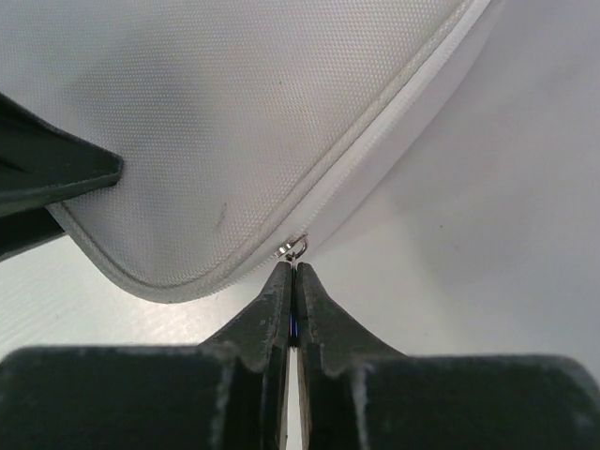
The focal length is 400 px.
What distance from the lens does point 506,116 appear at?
22.1 cm

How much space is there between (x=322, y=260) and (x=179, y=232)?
3.82 inches

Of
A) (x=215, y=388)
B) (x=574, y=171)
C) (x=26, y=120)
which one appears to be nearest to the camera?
(x=215, y=388)

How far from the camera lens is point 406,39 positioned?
145 mm

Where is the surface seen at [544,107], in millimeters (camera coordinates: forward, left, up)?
(217, -133, 64)

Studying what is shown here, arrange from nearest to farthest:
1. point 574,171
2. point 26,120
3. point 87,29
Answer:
point 26,120 → point 87,29 → point 574,171

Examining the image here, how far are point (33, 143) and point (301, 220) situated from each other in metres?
0.103

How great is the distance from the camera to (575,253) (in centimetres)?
20.7

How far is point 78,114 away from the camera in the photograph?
0.173 m

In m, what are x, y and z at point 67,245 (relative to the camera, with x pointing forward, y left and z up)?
(0.266, 0.155, -0.013)

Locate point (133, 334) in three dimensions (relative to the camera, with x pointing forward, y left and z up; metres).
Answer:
(0.251, 0.104, -0.068)

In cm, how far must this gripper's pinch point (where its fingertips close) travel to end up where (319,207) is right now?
2.5

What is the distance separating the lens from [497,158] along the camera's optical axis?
0.219 metres

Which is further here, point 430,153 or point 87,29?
point 430,153

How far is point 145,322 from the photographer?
0.250m

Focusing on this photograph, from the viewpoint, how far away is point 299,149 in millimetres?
151

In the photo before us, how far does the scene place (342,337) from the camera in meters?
0.081

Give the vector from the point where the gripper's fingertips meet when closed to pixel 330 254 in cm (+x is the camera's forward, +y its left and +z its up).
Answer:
(8.2, -2.0, 0.0)

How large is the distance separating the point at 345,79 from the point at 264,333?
0.104m

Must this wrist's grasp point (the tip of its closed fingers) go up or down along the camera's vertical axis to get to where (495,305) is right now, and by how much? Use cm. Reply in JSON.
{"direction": "down", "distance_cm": 2.5}

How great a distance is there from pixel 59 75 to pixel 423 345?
22.1 centimetres

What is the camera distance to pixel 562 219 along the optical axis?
0.690ft

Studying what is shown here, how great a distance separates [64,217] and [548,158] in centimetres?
23.8

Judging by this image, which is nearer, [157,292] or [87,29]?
[157,292]

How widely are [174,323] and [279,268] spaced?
0.139 meters

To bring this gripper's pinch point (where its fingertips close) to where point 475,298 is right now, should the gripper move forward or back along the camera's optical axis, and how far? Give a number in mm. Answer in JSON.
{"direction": "forward", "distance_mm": 65}

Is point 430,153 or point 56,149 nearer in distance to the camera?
point 56,149
